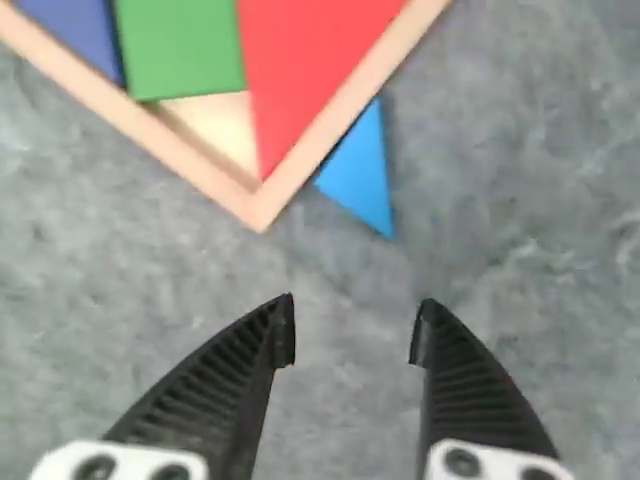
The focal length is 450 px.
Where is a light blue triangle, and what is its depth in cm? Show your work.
Position in the image: (358, 171)
Endpoints: (318, 174), (386, 167)
Size in the image = sqrt((386 - 318)^2 + (174 - 167)^2) = 68 px
Real size: about 2.3 cm
Distance = focal length * real size / size in the image = 450 * 2.3 / 68 = 15.2 cm
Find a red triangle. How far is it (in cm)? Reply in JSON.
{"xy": [309, 61], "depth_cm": 14.3}
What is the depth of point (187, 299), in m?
0.171
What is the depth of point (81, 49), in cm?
14.1
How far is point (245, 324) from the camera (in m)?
0.113
